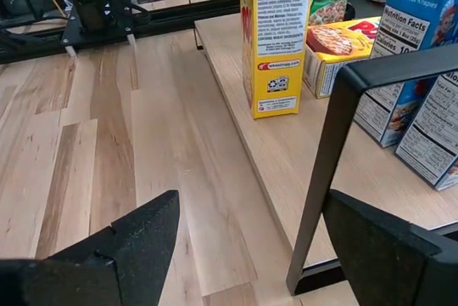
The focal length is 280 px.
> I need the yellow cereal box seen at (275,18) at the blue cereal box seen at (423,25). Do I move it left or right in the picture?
right
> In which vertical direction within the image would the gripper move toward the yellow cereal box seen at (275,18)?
up
